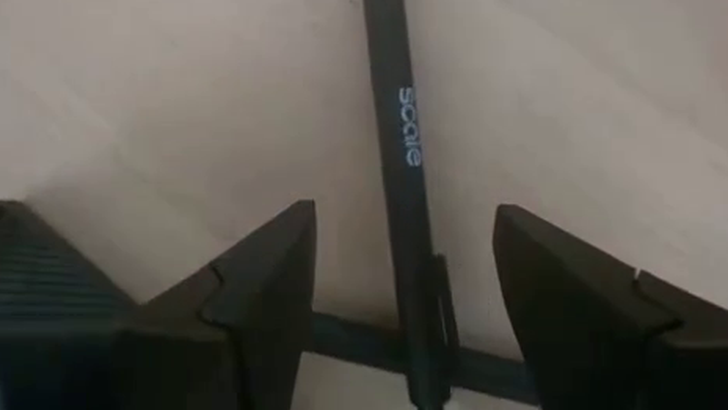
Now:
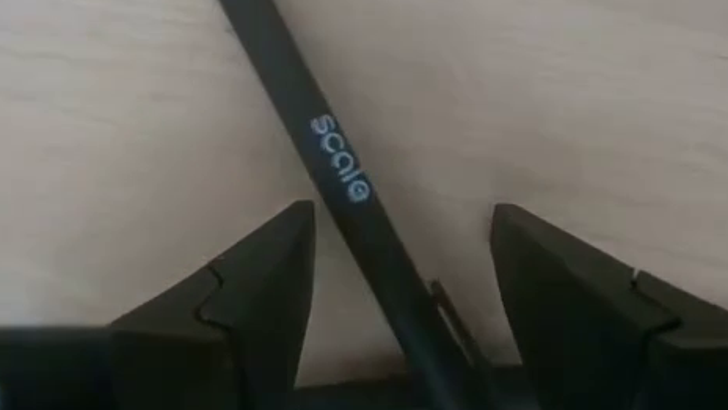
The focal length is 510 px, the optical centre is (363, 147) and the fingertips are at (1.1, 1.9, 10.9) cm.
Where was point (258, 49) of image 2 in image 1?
[375, 25]
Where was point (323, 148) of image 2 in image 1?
[401, 115]
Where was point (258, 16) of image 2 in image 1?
out of view
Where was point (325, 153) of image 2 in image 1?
[400, 119]
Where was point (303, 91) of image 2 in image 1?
[400, 65]
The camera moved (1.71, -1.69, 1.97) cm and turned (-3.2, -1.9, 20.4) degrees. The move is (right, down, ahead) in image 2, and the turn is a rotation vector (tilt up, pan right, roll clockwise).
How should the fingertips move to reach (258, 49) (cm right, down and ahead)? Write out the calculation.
Match in image 1: (375, 25)
Lens distortion: small
Without the rotation = (375, 25) rotated by (3.2, 1.9, -20.4) degrees = (343, -4)
Parallax in x = 343 - 258 = 85 px
Pixels from centre = 343 - 363 = -20 px
Depth = (focal length * move right - pixels from centre * move ahead) / parallax = (510 * 1.71 - (-20) * 1.97) / 85 = (872.1 - (-39.4)) / 85 = 911.5 / 85 = 10.7 cm
Right of the camera = (x - centre x) * depth / focal length = (258 - 363) * 10.7 / 510 = -2.2 cm
Down from the camera = (y - centre y) * depth / focal length = (49 - 147) * 10.7 / 510 = -2.1 cm
Offset = (right, down, depth) - fingertips = (-2.2, -2.1, 10.7) - (1.1, 1.9, 10.9) = (-3.3, -4.0, -0.2) cm
If I closed now, would that point be between the fingertips? no
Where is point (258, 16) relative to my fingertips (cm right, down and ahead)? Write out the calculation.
Match in image 1: out of view, so can't triangulate
Depth by eye: about 9.8 cm
Right of the camera = (x - centre x) * depth / focal length = (258 - 363) * 9.8 / 510 = -2.0 cm
Down from the camera = (y - centre y) * depth / focal length = (16 - 147) * 9.8 / 510 = -2.5 cm
Offset = (right, down, depth) - fingertips = (-2.0, -2.5, 9.8) - (1.1, 1.9, 10.9) = (-3.1, -4.4, -1.1) cm
If I closed now, would that point be between the fingertips? no
